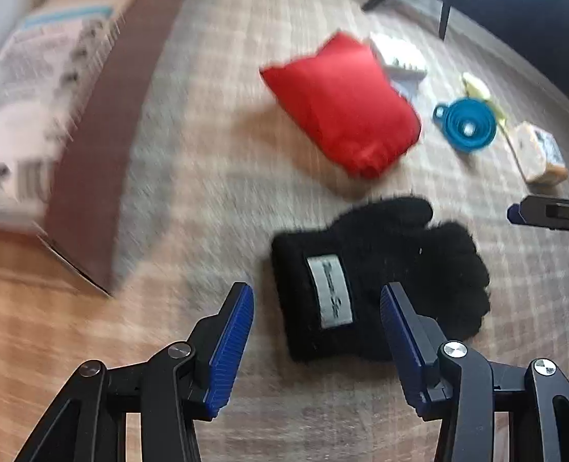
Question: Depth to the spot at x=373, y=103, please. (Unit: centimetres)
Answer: ~22 centimetres

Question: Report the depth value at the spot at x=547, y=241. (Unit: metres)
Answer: ~0.33 metres

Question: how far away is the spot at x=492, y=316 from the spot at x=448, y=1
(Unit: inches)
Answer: ~19 inches

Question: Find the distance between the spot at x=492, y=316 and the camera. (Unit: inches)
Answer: ~10 inches

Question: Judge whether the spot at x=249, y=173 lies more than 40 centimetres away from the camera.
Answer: nope

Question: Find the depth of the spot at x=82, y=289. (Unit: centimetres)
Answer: ~16 centimetres

